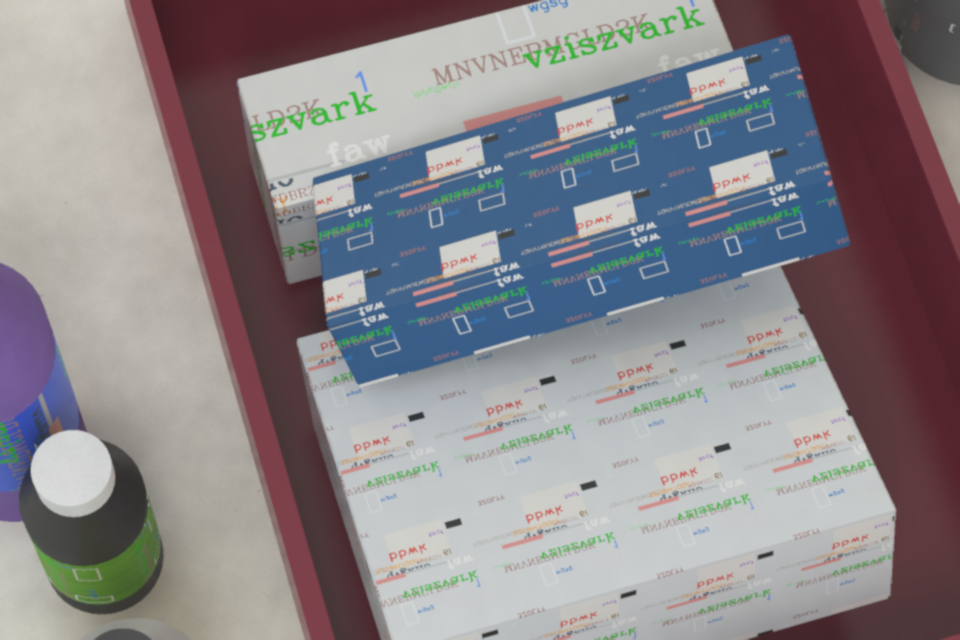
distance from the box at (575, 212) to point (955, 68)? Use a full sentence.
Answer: The segment joining the box at (575, 212) and point (955, 68) has a length of 23.0 centimeters.
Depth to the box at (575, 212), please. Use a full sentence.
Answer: The image puts the box at (575, 212) at a depth of 109.6 centimeters.
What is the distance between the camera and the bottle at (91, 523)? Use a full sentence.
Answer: The bottle at (91, 523) has a depth from the camera of 107.7 centimeters.
